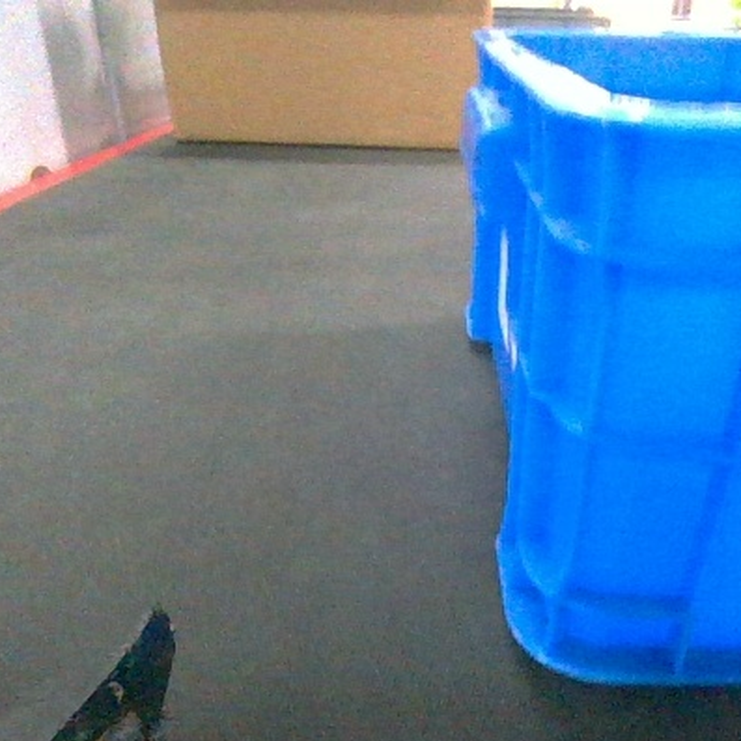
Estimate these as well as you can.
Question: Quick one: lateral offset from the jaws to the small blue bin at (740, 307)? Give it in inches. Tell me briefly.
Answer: 2.5 inches right, more or less.

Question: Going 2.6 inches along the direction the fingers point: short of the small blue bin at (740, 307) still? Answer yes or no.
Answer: Yes.

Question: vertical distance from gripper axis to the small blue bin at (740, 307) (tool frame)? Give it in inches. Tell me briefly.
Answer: Just 0.5 inches up.

